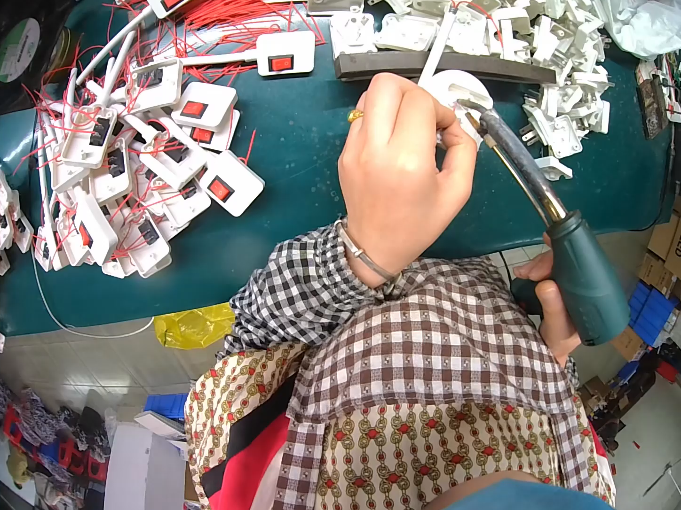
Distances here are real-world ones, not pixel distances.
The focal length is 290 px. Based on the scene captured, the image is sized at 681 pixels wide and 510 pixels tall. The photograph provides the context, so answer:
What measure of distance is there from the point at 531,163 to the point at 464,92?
7.4 cm

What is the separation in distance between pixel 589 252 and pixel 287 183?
0.244 m

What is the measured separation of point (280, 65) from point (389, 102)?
0.116 m

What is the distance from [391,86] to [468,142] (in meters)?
0.065

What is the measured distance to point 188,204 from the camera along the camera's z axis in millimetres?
211

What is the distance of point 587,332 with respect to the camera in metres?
0.129

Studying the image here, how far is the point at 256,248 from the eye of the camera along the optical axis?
0.918 feet

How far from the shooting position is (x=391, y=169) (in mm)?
145

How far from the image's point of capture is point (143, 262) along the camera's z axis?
8.44 inches

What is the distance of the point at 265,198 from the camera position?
0.852 feet

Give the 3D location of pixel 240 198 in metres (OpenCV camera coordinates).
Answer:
(-0.083, -0.047, 0.224)

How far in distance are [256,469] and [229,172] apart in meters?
0.222

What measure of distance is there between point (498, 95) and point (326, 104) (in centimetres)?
18.4

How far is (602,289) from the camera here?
117 millimetres

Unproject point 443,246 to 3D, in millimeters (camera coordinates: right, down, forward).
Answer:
(119, -11, 318)

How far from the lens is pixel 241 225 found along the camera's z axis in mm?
267

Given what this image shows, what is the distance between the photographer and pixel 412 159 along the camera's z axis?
0.457 feet

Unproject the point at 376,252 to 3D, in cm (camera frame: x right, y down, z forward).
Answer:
(2.4, -0.1, 19.3)
